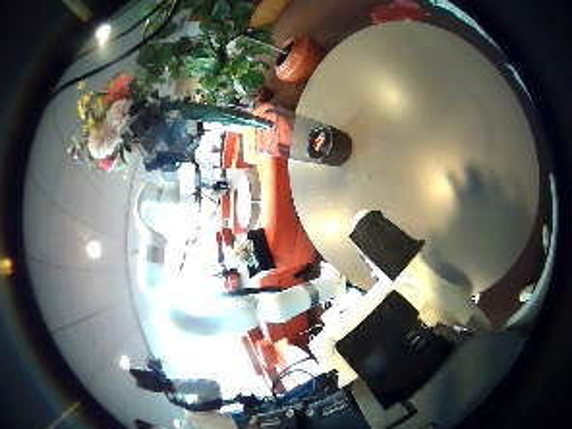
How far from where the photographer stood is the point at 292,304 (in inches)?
16.36

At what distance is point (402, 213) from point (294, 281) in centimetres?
161.2

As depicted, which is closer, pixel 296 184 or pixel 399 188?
pixel 399 188

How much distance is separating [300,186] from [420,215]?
452 millimetres

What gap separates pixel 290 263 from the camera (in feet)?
4.435

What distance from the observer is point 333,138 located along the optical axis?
1.121 feet

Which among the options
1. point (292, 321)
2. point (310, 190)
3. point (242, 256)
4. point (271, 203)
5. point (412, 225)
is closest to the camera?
point (412, 225)

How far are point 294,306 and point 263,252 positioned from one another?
2.619ft

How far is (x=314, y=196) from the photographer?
545 mm

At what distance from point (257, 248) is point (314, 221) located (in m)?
0.762

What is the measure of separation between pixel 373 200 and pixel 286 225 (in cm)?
87.5

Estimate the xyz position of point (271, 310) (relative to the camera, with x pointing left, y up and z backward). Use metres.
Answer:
(0.046, -0.299, -0.404)

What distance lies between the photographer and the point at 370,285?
35.1 centimetres

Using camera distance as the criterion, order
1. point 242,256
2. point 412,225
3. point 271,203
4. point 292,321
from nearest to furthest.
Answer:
point 412,225, point 271,203, point 242,256, point 292,321

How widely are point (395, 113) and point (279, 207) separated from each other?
3.120 feet

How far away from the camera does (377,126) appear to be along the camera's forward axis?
0.307 m

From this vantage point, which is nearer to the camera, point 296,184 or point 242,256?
point 296,184

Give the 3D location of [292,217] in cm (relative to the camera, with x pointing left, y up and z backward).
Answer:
(-5.6, -2.4, -119.6)

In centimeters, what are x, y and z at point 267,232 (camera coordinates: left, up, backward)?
(15.8, -15.8, -123.7)

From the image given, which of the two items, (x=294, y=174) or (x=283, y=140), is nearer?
(x=283, y=140)

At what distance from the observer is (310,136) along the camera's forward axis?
0.322 m

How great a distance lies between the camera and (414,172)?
24.8 cm

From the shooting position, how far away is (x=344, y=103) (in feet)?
1.244
